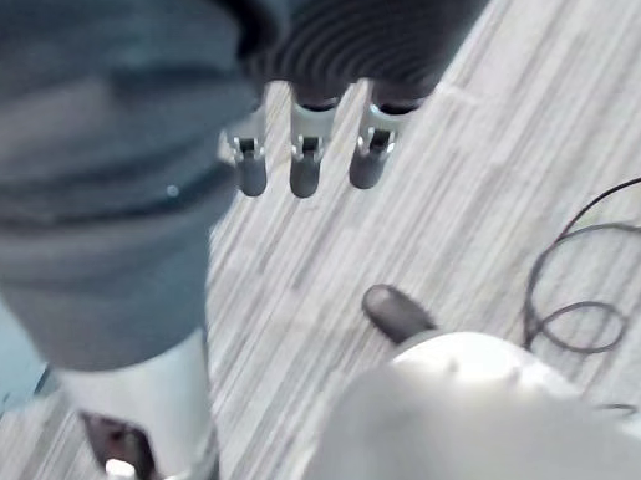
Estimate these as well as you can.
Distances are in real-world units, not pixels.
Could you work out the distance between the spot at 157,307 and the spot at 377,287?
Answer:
Approximately 535 millimeters.
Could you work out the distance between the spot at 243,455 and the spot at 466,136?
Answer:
Approximately 597 millimeters.
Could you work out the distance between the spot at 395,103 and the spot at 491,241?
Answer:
Approximately 505 millimeters.
